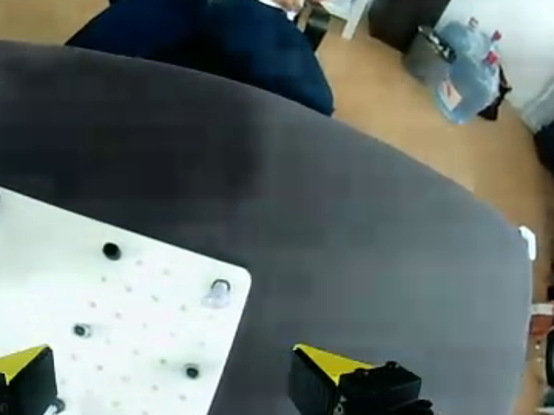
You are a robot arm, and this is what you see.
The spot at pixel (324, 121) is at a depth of 32 cm.
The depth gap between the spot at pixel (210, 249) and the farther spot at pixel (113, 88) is 4 cm.
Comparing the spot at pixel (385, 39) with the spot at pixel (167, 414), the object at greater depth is the spot at pixel (385, 39).
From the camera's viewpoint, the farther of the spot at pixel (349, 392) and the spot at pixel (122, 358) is the spot at pixel (122, 358).
